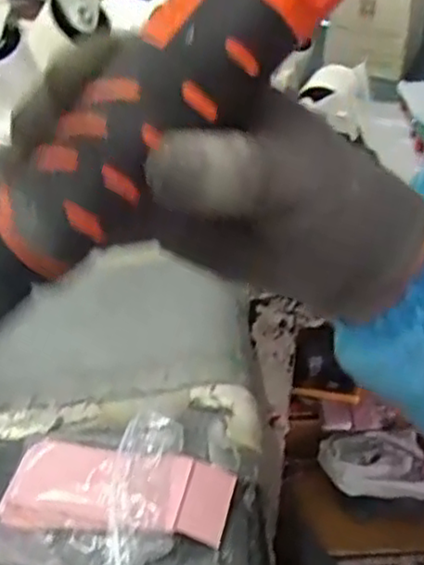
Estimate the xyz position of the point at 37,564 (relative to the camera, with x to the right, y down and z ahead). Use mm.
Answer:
(-87, 141, 345)

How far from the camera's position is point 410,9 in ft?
2.936

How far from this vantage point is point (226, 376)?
0.458m

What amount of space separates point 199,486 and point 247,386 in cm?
10.3

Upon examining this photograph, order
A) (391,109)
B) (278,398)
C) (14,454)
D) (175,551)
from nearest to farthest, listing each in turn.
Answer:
(175,551)
(14,454)
(278,398)
(391,109)

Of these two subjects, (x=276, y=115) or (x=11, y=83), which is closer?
(x=276, y=115)

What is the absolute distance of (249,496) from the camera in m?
0.387

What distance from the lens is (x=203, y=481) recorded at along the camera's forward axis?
0.374 metres

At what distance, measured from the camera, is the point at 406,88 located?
0.716 m

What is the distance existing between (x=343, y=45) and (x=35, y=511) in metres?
0.768

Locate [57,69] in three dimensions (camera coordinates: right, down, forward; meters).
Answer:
(-0.052, -0.071, 0.243)

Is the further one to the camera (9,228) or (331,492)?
(331,492)

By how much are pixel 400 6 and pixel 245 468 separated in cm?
70.0

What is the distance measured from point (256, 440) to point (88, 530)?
115 millimetres

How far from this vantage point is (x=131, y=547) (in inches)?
13.71

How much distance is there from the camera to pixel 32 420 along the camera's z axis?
0.436 metres

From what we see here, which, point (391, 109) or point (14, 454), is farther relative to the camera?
point (391, 109)

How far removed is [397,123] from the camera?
0.724 metres

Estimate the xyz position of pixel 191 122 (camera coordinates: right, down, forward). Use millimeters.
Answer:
(-6, -51, 231)

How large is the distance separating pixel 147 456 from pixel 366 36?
2.346 ft

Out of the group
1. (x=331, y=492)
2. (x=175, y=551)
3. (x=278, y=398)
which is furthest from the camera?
(x=331, y=492)

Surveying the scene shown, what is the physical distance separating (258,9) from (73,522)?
0.270 meters

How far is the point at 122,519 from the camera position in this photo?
35.3 centimetres
